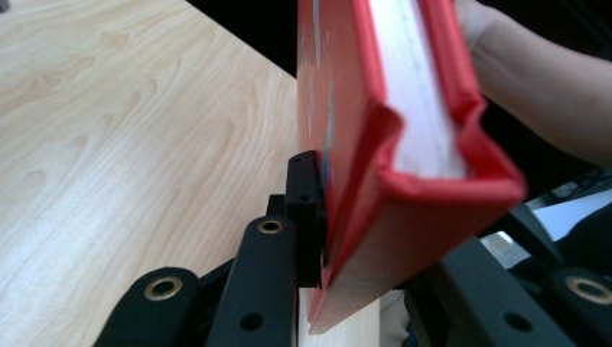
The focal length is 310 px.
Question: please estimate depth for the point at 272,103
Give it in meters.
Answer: 0.480m from the camera.

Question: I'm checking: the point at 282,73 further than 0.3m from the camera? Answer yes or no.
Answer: Yes.

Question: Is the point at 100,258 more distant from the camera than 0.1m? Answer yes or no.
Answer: Yes.

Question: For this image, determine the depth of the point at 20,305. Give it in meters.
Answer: 0.195m from the camera.

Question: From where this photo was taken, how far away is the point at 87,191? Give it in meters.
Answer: 0.256m or so.

